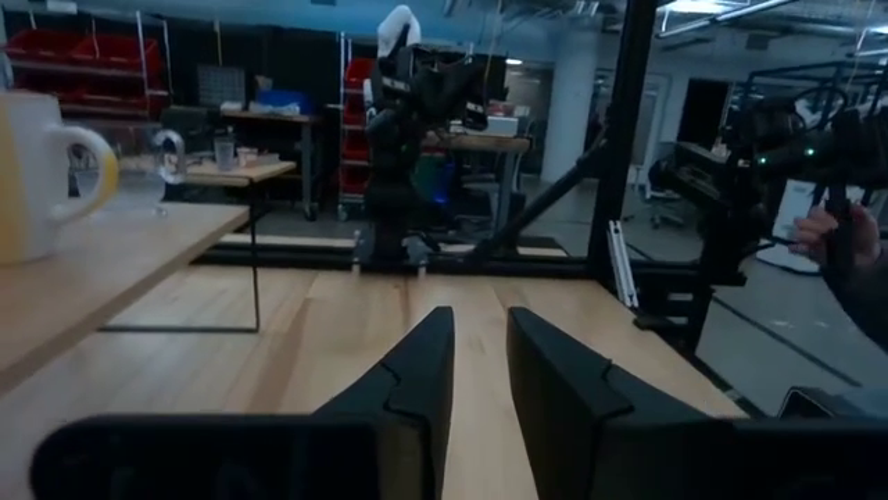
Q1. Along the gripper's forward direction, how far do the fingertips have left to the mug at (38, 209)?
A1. 7.0 in

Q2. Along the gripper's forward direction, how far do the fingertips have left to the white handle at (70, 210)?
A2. 7.5 in

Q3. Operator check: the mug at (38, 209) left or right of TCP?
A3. Left

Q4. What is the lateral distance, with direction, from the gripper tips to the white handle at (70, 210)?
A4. 10.3 in to the left

